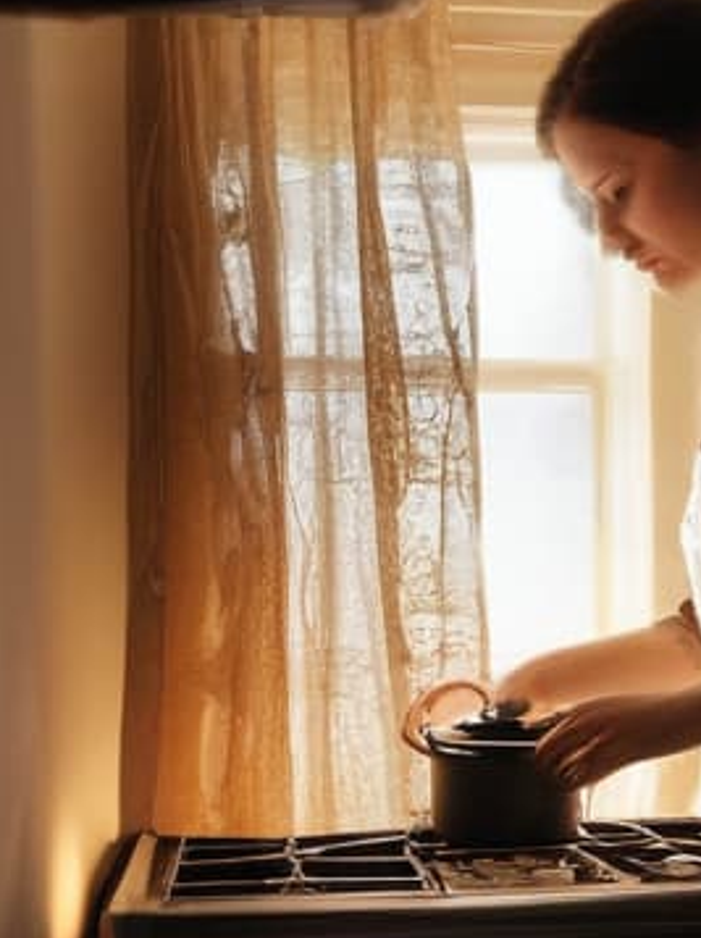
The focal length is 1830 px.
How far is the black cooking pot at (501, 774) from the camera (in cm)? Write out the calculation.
Edge pixels: (416, 697), (574, 839)
Actual size ~ 19.5 cm
Size in the image = sqrt((574 - 416)**2 + (839 - 697)**2) = 212 px
Depth = focal length * actual size / size in the image = 1830 * 19.5 / 212 = 168.3 cm
